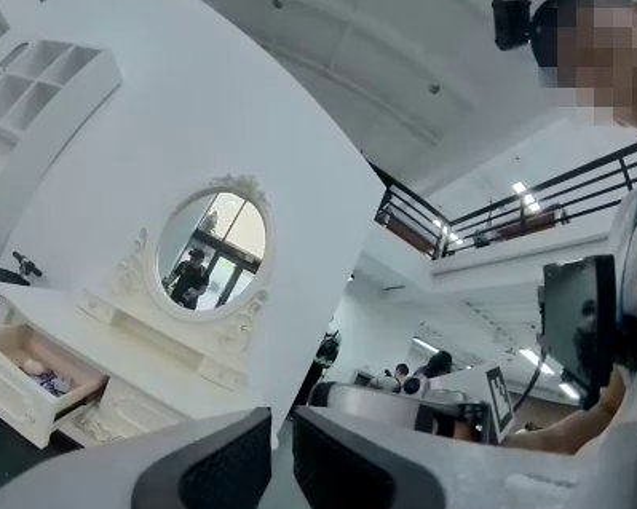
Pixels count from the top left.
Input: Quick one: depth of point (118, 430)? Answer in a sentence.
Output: Looking through the camera, point (118, 430) is about 0.403 m away.
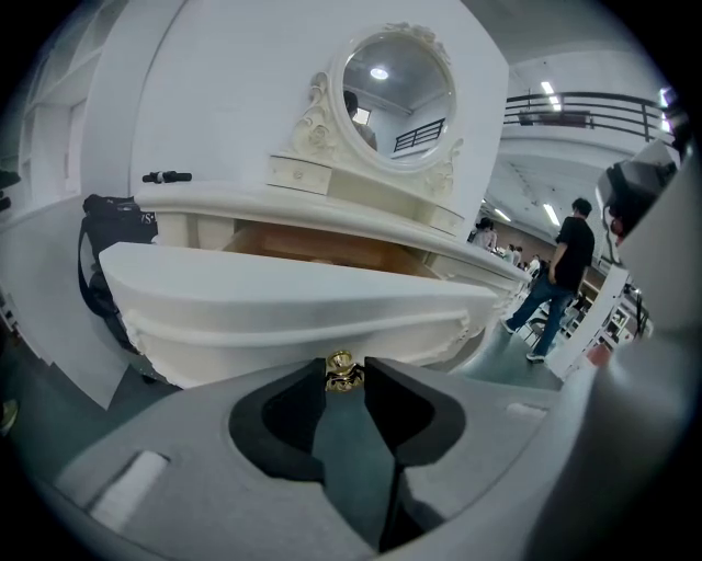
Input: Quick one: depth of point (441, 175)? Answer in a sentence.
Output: Looking through the camera, point (441, 175) is about 0.576 m away.
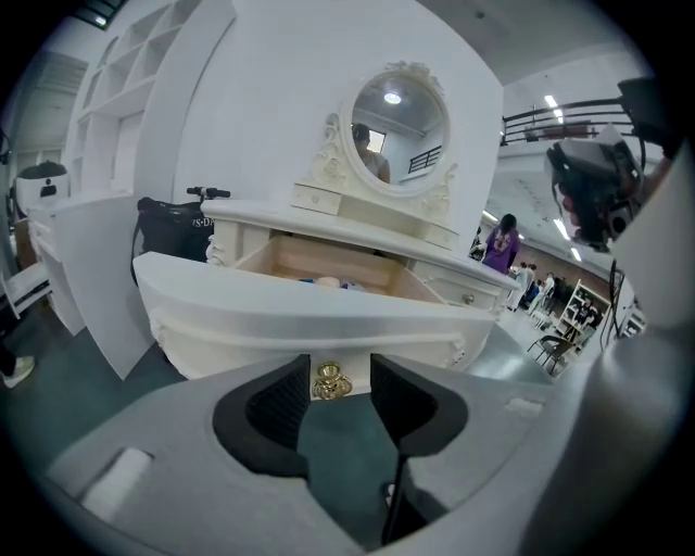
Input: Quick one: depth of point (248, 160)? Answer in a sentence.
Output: Looking through the camera, point (248, 160) is about 0.551 m away.
